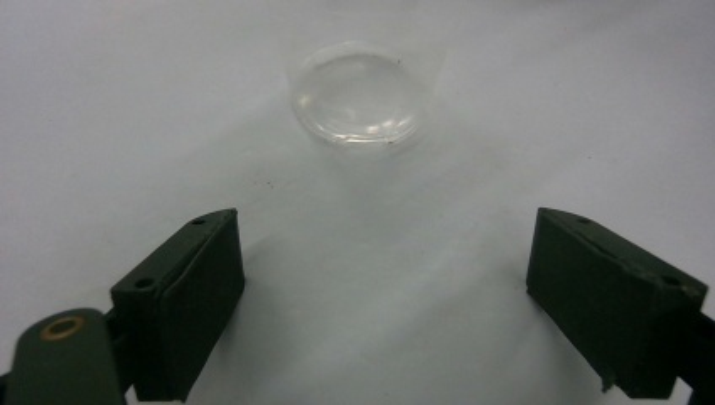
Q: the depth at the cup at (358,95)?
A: 0.139 metres
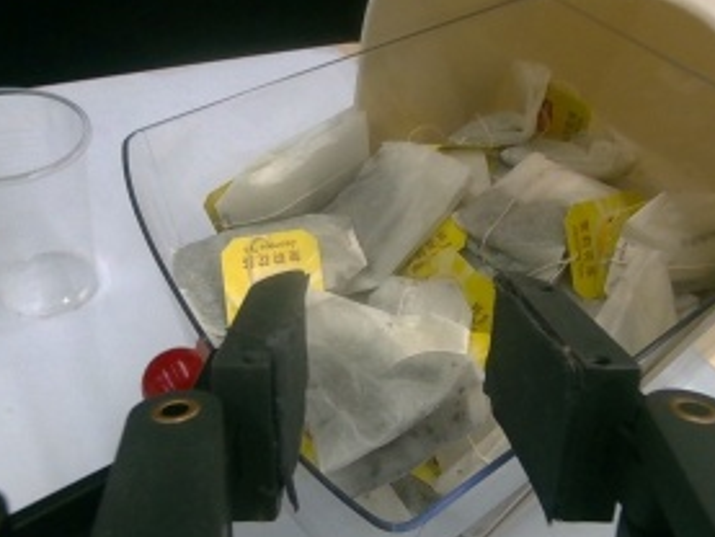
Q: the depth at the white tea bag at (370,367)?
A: 0.121 metres
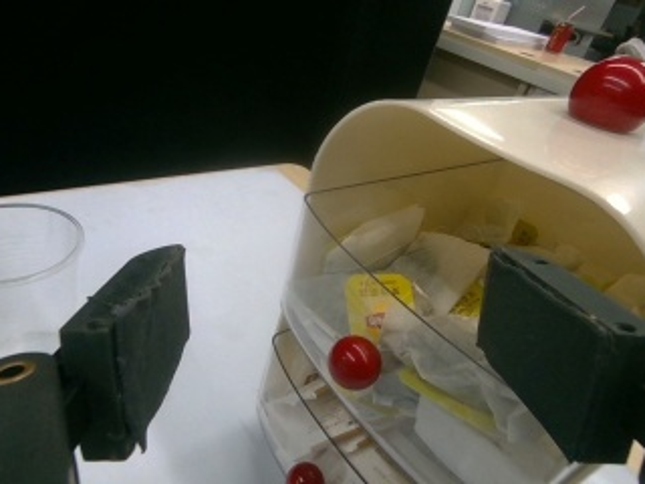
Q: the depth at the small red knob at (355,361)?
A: 0.143 metres
